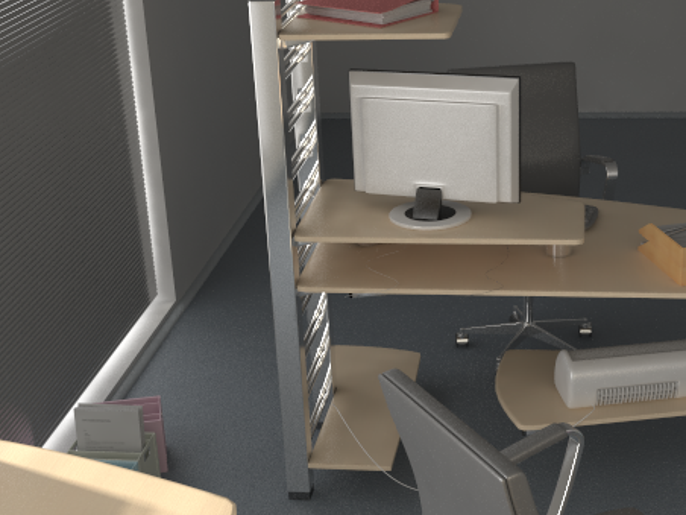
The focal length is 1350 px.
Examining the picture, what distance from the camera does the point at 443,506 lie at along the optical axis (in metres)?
2.70

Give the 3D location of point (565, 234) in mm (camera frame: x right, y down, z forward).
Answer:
(633, -64, 3814)

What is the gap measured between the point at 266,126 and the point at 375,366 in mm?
1293

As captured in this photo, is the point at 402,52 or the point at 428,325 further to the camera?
the point at 402,52

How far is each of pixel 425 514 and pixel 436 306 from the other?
2843mm

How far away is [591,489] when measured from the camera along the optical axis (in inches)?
165

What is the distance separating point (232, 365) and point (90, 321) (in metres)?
0.60

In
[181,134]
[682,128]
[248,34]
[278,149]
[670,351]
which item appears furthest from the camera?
[682,128]

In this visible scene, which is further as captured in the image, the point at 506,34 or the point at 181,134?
the point at 506,34

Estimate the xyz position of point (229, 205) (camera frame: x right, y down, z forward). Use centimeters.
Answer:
(-55, -25, 658)

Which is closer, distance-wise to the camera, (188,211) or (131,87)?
(131,87)

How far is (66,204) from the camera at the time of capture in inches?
184

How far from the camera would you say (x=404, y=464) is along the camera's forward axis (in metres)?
4.42

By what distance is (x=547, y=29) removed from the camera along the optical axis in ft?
26.7

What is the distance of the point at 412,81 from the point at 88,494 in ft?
8.61

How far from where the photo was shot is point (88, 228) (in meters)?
4.90

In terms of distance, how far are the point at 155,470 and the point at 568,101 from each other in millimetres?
2082

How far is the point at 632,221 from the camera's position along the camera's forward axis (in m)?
4.35

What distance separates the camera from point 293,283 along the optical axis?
397 cm

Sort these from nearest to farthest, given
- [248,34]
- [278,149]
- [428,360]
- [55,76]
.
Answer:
[278,149] → [55,76] → [428,360] → [248,34]

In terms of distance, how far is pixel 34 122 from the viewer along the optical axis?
4.43 meters

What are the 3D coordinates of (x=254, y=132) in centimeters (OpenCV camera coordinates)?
(-46, -64, 705)

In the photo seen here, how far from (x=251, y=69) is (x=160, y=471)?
3101 millimetres
